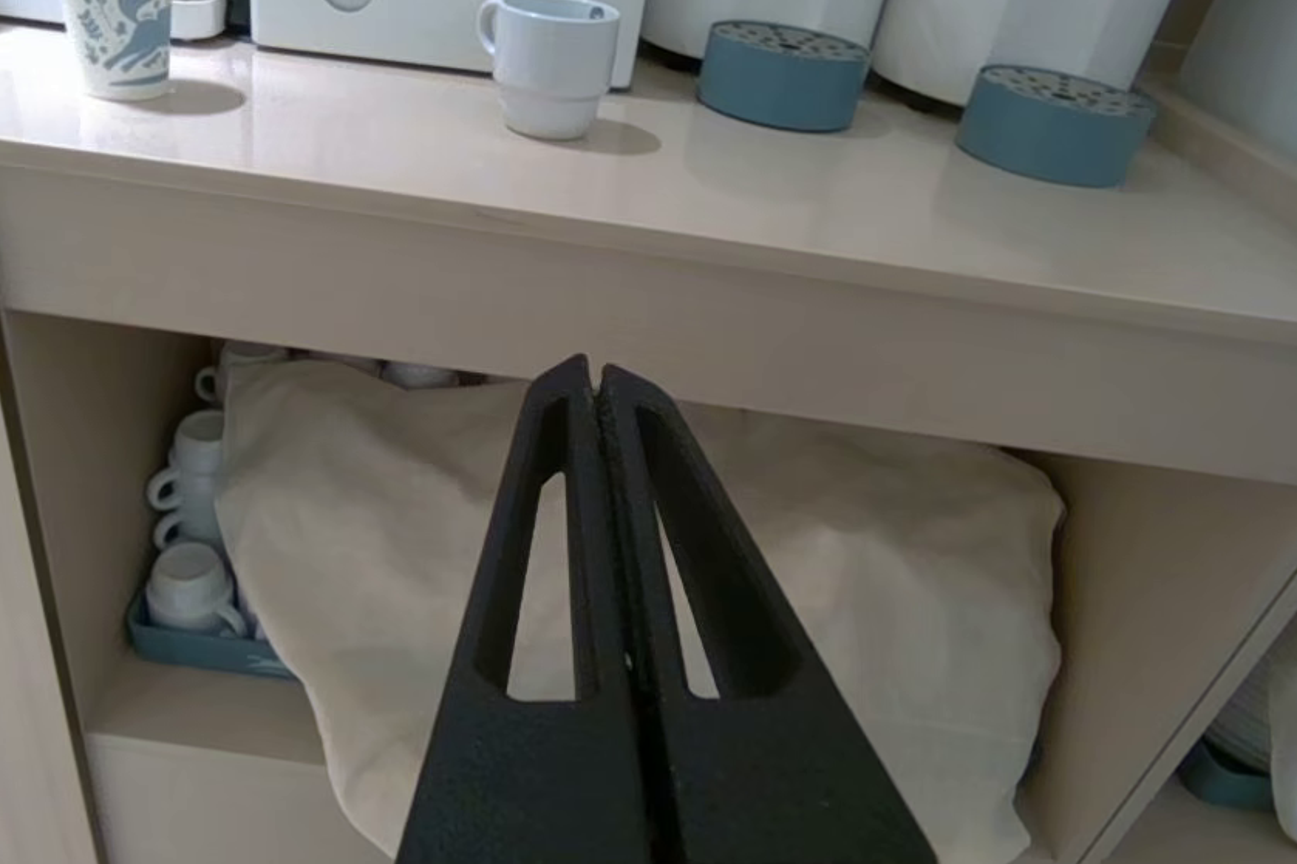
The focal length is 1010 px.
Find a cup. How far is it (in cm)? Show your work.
Location: (544, 30)
Endpoints: (495, 67), (612, 67)
Apparent size = 612 - 495 = 117 px
Actual size: about 7.3 cm
Depth = focal length * actual size / apparent size = 1010 * 7.3 / 117 = 63.0 cm
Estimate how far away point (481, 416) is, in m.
0.88
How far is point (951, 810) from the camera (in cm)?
82.3
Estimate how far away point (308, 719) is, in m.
0.85
